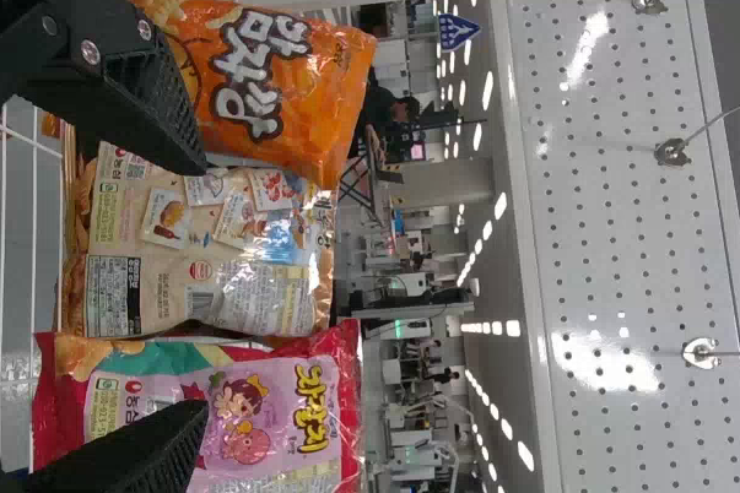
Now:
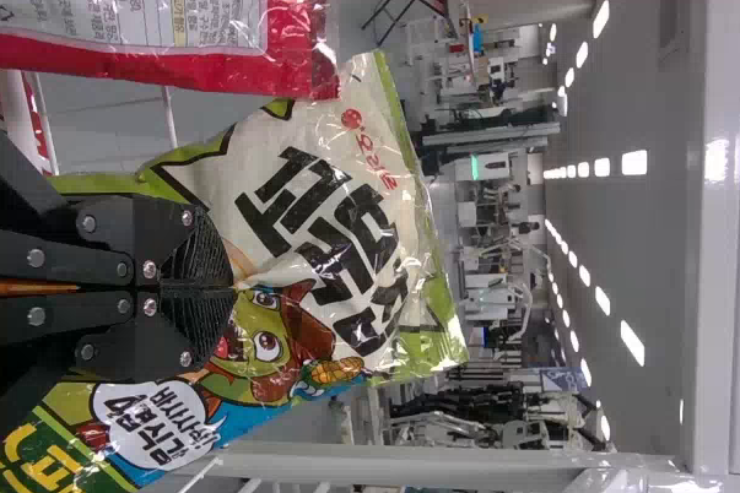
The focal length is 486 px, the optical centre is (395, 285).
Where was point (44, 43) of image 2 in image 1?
out of view
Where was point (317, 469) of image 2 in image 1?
out of view
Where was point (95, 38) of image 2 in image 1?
out of view
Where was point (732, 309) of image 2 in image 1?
out of view
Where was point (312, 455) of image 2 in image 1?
out of view
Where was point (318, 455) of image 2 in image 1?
out of view
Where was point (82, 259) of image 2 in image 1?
on the gripper
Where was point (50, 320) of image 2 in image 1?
on the gripper
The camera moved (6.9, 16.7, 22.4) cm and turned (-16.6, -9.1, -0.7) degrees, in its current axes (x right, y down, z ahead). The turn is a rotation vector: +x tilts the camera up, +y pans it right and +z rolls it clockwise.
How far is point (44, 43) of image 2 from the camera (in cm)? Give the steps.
Match in image 1: out of view, so can't triangulate
Estimated depth ≈ 17.5 cm
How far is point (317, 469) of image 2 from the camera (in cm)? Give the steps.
Match in image 1: out of view, so can't triangulate
Estimated depth ≈ 25.7 cm
